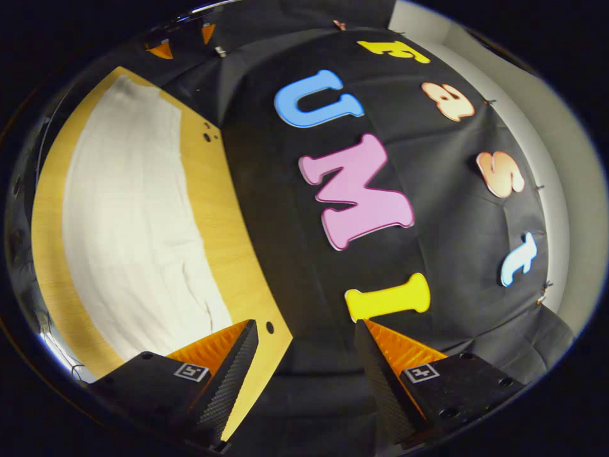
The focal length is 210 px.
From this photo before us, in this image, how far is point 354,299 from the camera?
25.30 inches

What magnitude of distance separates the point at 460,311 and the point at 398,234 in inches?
16.93

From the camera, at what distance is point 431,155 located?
58.6 centimetres

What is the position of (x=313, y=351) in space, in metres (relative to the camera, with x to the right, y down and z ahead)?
(0.037, 0.593, 0.721)

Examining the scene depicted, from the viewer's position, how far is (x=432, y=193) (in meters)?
0.575

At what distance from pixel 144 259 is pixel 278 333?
608 mm

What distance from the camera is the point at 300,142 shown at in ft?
2.359

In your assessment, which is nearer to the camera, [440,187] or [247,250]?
[440,187]

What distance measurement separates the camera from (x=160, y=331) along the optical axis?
26.3cm

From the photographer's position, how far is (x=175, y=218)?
45.0cm

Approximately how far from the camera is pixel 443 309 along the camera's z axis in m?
0.544

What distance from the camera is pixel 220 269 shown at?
1.850 ft

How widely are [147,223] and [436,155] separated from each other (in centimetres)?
89.6

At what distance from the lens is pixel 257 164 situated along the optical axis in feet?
2.572

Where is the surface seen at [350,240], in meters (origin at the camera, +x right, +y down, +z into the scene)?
(0.149, 0.043, 0.642)

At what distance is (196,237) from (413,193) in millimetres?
684

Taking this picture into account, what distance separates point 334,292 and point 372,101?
85.0 cm

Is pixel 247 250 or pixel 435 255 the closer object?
pixel 435 255

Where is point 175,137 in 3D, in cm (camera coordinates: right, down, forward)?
(-44.1, -35.5, 52.6)

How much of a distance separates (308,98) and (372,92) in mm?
266

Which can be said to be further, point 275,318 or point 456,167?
point 275,318
